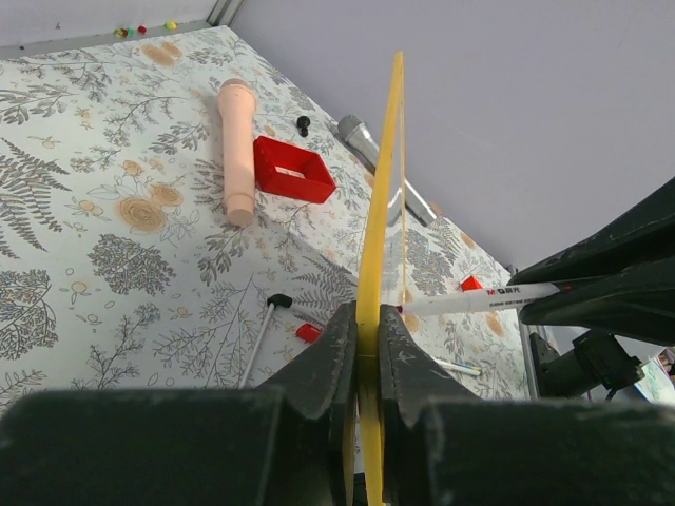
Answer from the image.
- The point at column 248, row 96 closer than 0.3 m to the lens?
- no
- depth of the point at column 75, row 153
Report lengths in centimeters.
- 40.6 cm
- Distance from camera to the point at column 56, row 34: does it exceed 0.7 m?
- no
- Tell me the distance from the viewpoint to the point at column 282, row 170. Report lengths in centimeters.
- 59.6 cm
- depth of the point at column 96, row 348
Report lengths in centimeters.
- 30.7 cm
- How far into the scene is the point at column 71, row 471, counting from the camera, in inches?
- 1.3 in
